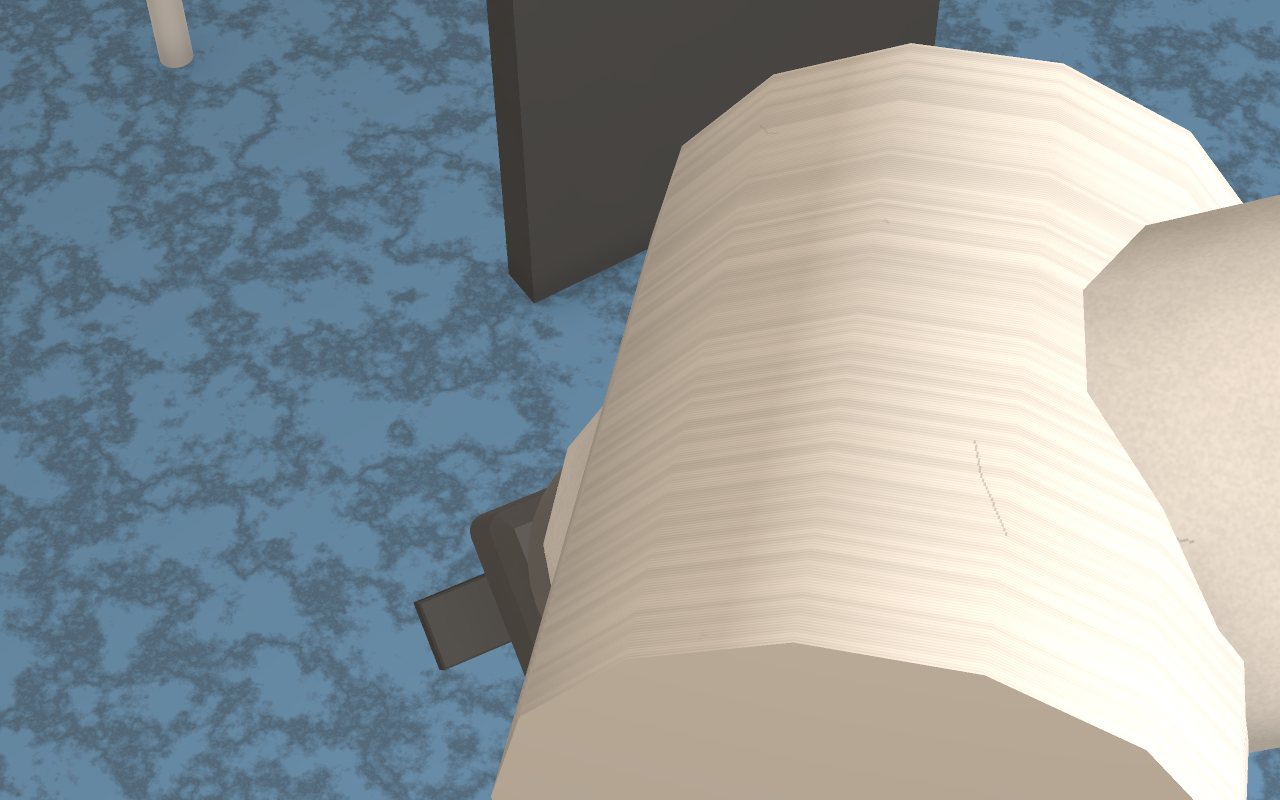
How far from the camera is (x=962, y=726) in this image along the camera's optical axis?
0.918ft

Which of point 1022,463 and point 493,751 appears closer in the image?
point 1022,463

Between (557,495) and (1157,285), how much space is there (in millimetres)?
130

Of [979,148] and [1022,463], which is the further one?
[979,148]

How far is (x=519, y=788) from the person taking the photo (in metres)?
0.315

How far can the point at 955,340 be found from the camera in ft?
1.002

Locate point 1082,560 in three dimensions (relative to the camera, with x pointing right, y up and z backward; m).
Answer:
(0.057, -0.021, -0.288)

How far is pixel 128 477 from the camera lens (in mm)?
1576

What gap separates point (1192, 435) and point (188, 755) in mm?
1206

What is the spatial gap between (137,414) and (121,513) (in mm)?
90

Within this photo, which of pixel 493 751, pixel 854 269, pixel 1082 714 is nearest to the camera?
pixel 1082 714

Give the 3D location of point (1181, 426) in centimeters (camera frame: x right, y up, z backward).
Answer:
(7.3, -0.4, -30.1)

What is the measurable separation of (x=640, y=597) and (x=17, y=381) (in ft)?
4.664

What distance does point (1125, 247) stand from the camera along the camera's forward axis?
0.325 m

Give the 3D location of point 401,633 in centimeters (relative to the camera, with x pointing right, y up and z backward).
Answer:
(-15.9, -15.6, -148.7)

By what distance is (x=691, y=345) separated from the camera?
0.322 m

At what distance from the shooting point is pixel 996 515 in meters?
0.286

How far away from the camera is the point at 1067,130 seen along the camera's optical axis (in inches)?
13.14

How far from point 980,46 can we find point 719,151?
5.096ft

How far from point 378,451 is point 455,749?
25.6cm

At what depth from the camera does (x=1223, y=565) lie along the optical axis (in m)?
0.300

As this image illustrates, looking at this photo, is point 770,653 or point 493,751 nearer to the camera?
point 770,653

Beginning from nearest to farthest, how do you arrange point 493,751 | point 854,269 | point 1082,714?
point 1082,714
point 854,269
point 493,751
